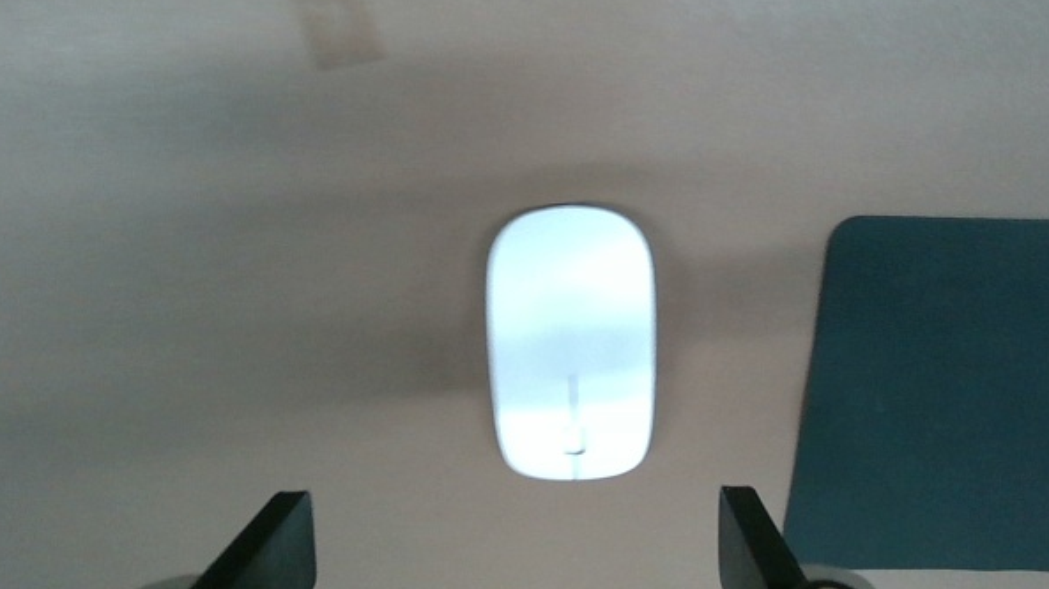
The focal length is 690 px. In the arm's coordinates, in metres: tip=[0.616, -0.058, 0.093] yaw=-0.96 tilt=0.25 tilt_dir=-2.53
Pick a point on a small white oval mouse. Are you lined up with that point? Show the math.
Small white oval mouse: at (570, 275)
Spot straight below the gripper: (533, 330)
Error right in the image ≈ 0.014 m
Error up in the image ≈ 0.021 m
Image right, in the arm's axes = (cos(yaw), sin(yaw)) = (cos(-0.96), sin(-0.96)) = (0.574, -0.819)
Image up, in the arm's axes = (-sin(yaw), cos(yaw)) = (0.819, 0.574)
Move = error right · image right + error up · image up = 0.014 · (0.574, -0.819) + 0.021 · (0.819, 0.574) = (0.025, 0.001) m
New position = tip + move = (0.616, -0.058) + (0.025, 0.001) = (0.641, -0.057) m
Length of the move = √(0.025² + 0.001²) = 0.025 m
Lined up (within 0.02 m)? 0.025 ≥ 0.02, so no
